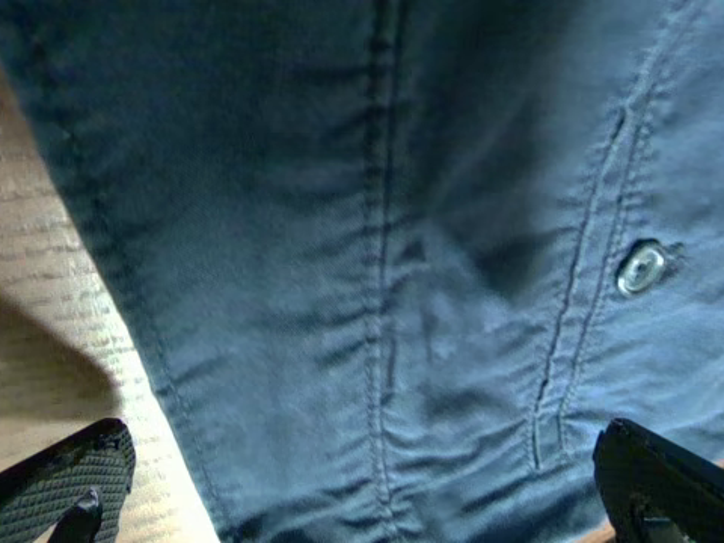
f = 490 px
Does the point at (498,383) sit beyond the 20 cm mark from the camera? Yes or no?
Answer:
no
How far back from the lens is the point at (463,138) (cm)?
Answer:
About 8.7 cm from the camera.
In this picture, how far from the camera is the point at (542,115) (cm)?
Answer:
Close to 9.0 cm.
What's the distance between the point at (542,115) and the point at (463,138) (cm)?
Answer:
I'd say 1.7 cm.
